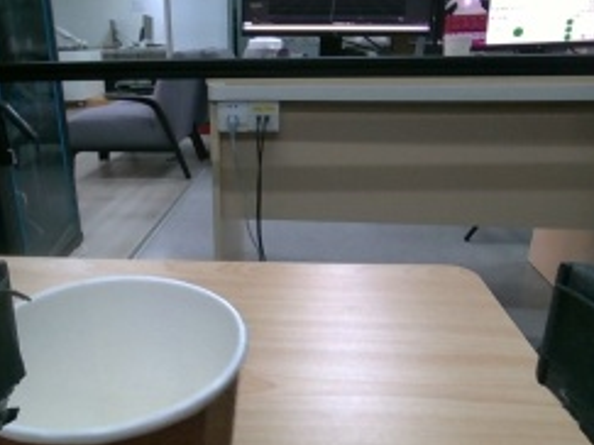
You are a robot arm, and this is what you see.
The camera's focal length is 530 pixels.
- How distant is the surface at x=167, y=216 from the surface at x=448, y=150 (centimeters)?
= 151
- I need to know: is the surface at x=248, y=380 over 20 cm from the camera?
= Yes.
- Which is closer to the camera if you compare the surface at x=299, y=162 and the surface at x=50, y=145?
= surface at x=299, y=162
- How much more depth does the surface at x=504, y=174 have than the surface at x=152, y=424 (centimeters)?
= 141
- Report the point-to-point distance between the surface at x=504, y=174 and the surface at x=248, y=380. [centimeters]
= 137
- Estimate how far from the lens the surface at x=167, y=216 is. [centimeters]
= 258
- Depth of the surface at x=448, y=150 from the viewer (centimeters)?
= 151
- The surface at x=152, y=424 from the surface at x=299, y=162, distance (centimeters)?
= 143
